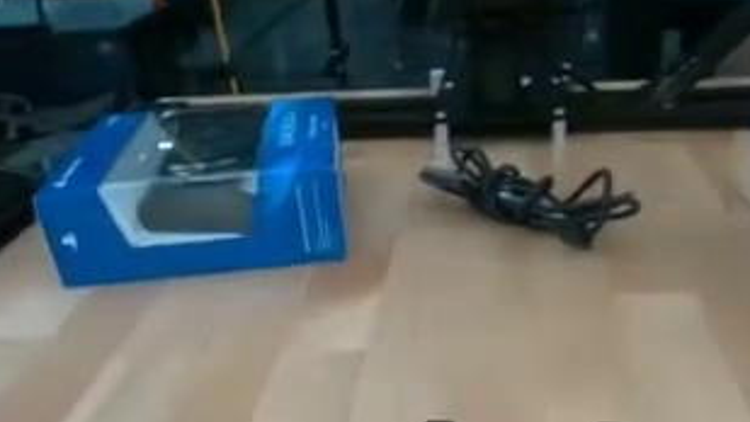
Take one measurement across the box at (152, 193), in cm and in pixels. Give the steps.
True span ≈ 18.8 cm
Opposite edges: (36, 205), (340, 174)
Span in pixels = √((340 − 36)² + (205 − 174)²) = 306 px
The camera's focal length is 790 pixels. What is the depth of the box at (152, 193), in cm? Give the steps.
Depth = focal length × true span / span in pixels = 790 × 18.8 / 306 = 48.5 cm
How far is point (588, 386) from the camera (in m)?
0.39
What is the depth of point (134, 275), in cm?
51.6
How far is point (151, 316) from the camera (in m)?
0.48
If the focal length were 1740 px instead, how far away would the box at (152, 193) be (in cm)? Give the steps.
Depth = focal length × true span / span in pixels = 1740 × 18.8 / 306 = 106.9 cm
